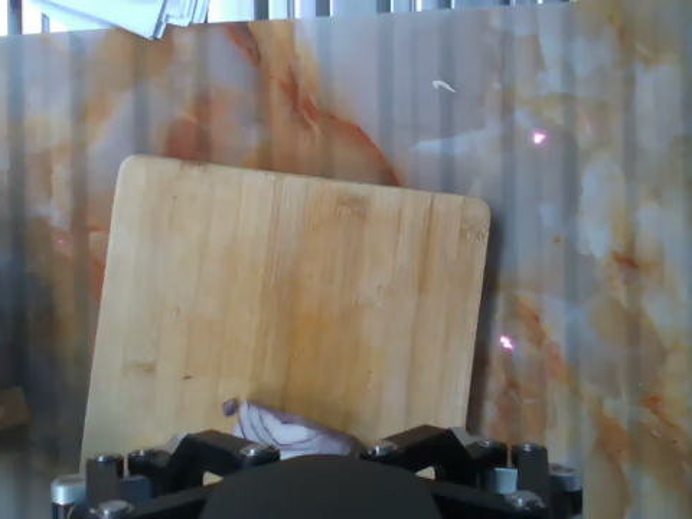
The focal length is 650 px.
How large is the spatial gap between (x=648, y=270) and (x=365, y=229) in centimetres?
18.9

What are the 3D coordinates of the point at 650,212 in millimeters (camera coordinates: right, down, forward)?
(200, -31, 434)

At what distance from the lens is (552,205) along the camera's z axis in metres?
0.431

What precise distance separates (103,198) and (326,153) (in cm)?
14.7

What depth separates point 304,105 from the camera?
16.67 inches

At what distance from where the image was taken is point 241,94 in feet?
1.383

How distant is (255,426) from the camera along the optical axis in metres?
0.395

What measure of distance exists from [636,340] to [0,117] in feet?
1.434

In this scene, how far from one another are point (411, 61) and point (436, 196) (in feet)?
0.304

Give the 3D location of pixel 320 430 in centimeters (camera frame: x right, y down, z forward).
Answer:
(-1.5, 10.4, 39.9)

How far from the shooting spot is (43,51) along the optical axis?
1.364 feet

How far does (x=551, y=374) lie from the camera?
0.432 m

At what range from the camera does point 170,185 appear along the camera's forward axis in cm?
40.2

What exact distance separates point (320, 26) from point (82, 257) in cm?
21.5

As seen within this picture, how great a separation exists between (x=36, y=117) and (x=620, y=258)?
39.0 cm

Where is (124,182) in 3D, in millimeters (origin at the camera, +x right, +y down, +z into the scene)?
(-137, -48, 401)

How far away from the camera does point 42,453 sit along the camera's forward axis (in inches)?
16.47

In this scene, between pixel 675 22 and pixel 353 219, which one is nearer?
pixel 353 219

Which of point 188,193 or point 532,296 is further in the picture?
point 532,296

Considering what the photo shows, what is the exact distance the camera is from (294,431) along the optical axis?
1.296 feet
